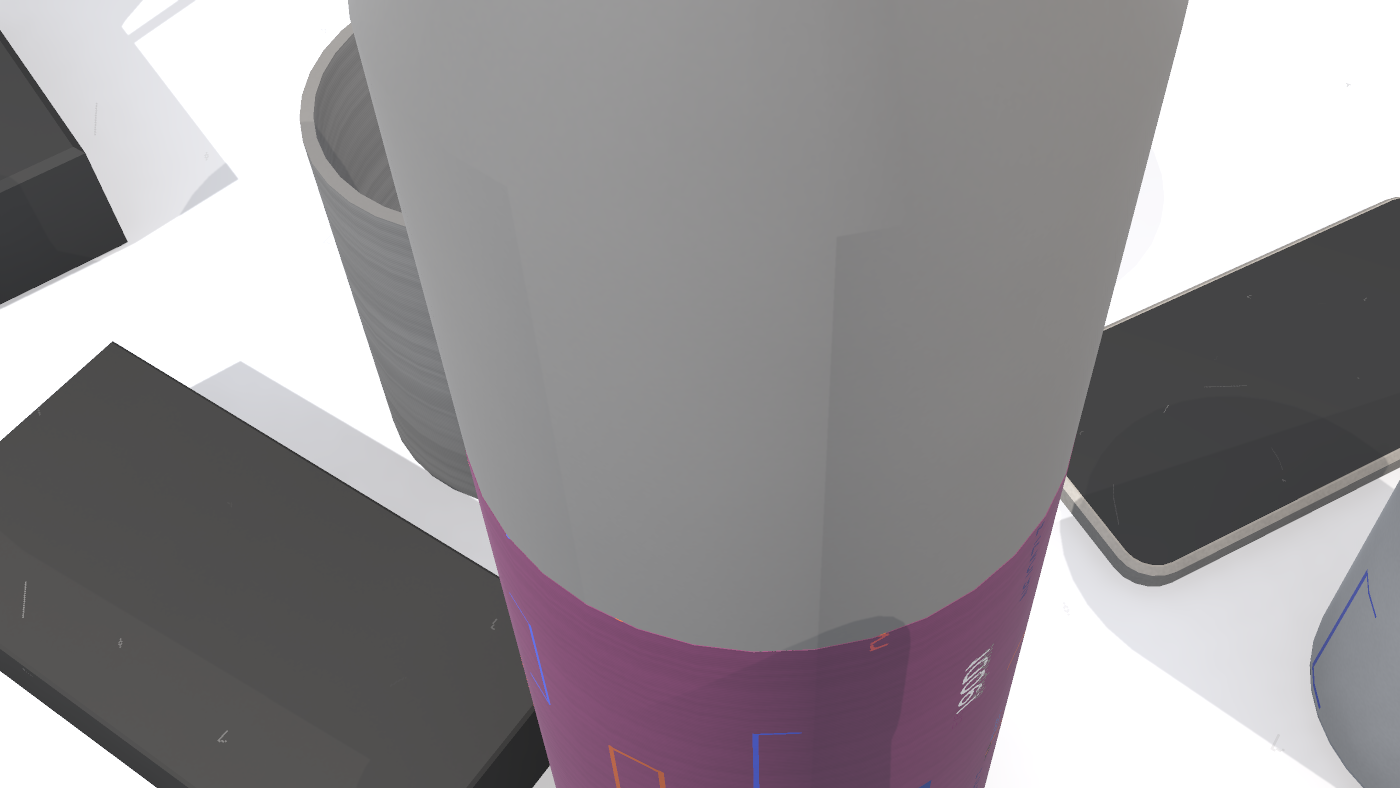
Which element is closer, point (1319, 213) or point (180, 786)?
point (180, 786)

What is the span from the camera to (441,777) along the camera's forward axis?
0.329 metres

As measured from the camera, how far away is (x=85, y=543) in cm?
36.6

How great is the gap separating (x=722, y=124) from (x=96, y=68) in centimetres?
42.6

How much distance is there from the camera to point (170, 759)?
1.094ft

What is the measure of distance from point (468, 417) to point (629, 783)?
3.17 inches

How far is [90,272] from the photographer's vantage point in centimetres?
45.7

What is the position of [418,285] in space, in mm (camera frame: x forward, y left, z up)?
(339, 60, 23)

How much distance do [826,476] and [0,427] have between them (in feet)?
1.053

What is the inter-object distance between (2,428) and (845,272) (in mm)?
342

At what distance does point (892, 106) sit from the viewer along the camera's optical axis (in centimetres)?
13.8

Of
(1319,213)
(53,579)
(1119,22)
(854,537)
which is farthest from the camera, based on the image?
(1319,213)

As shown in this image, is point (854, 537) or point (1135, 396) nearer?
point (854, 537)

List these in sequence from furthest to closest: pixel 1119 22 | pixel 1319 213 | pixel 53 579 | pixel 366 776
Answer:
pixel 1319 213
pixel 53 579
pixel 366 776
pixel 1119 22

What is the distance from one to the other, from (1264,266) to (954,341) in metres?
0.301

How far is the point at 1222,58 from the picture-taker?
0.493 meters

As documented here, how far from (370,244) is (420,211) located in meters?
0.175

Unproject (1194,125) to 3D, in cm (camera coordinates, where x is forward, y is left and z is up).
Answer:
(47.6, -14.7, 8.0)

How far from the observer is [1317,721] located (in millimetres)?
361

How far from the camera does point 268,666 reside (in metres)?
0.345

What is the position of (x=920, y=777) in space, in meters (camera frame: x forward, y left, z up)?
(0.251, -0.035, -0.060)

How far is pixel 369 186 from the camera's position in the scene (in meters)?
0.389

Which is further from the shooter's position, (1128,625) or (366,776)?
(1128,625)
